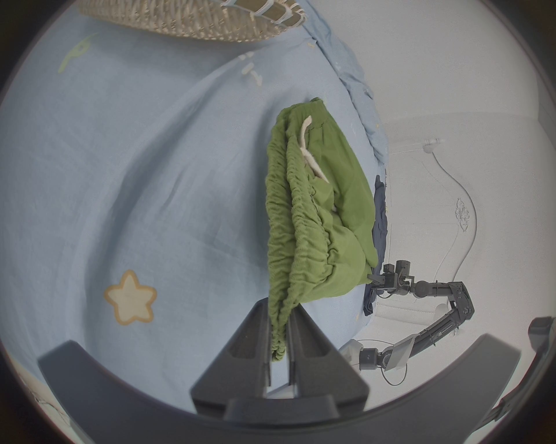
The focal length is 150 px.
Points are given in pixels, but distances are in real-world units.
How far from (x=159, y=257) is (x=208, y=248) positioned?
37 millimetres

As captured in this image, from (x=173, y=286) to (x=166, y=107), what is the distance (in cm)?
13.0

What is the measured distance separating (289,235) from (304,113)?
0.146 metres

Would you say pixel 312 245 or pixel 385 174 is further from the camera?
pixel 385 174

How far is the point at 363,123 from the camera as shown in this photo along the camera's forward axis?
0.574 meters

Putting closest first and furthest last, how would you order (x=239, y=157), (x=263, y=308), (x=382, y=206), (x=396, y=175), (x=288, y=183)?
(x=263, y=308), (x=288, y=183), (x=239, y=157), (x=382, y=206), (x=396, y=175)

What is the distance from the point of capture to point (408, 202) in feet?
2.786

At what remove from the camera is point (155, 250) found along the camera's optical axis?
0.080 metres

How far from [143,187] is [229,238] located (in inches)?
2.95

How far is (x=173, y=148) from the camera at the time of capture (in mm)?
86

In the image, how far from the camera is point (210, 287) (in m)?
0.108

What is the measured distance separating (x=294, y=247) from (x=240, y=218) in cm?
6.3

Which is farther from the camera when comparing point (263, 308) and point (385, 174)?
point (385, 174)

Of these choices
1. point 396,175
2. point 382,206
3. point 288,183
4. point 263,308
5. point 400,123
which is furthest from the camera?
point 400,123

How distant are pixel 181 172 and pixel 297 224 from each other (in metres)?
0.088

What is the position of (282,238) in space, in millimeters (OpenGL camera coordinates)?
(3, -10, -89)

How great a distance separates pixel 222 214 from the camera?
4.64 inches

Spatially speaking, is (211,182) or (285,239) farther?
(211,182)

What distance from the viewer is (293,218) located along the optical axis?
92 millimetres

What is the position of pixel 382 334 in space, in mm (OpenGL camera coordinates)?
(599, -641, -621)

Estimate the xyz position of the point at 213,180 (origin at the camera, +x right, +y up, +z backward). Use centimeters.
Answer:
(-5.1, 3.3, -11.2)

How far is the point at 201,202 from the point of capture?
105 millimetres

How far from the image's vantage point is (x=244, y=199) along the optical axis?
0.438 feet
